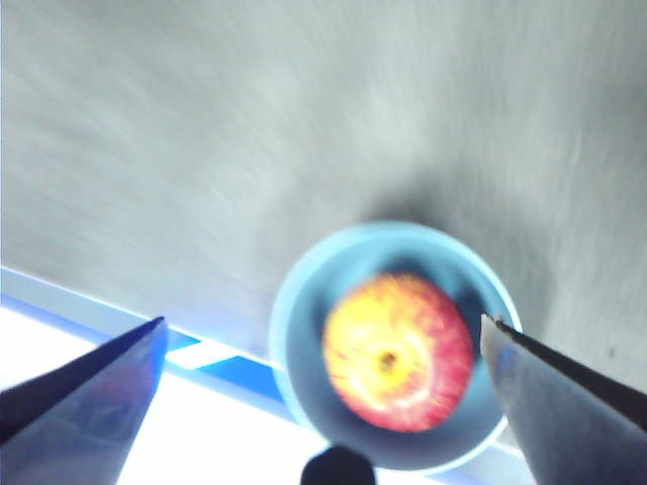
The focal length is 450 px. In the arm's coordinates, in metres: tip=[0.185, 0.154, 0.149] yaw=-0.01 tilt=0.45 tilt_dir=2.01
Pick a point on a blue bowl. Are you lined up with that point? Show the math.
Blue bowl: pixel (298, 375)
Where the gripper would land: (366, 302)
Gap right in the image ≈ -0.038 m
Gap up in the image ≈ -0.042 m
Image right, in the arm's axes = (cos(yaw), sin(yaw)) = (cos(-0.01), sin(-0.01)) = (1.000, -0.010)
Image up, in the arm's axes = (-sin(yaw), cos(yaw)) = (0.010, 1.000)
Move = gap right × image right + gap up × image up = -0.038 × (1.000, -0.010) + (-0.042) × (0.010, 1.000) = (-0.038, -0.042) m
Goal = tip + move = (0.185, 0.154) + (-0.038, -0.042) = (0.147, 0.112) m
Length of the move = √((-0.038)² + (-0.042)²) = 0.057 m
Lined up (within 0.02 m)? 0.057 ≥ 0.02, so no
